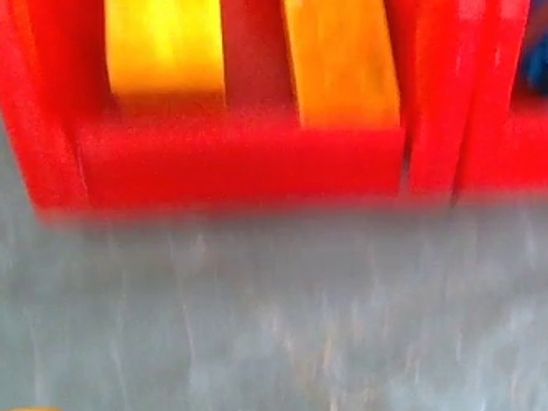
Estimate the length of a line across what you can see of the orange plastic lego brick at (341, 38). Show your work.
Real size ≈ 3.1 cm
Edges: (290, 46), (386, 32)
Apparent size = √((386 − 290)² + (46 − 32)²) = 97 px
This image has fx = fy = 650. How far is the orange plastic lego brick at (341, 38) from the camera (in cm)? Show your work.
Distance from the camera = focal length × real size / apparent size = 650 × 3.1 / 97 = 20.8 cm
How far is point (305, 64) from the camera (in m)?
0.203
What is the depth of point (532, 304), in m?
0.227
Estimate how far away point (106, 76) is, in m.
0.206
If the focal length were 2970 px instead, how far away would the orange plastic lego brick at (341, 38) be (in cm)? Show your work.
Distance from the camera = focal length × real size / apparent size = 2970 × 3.1 / 97 = 94.9 cm
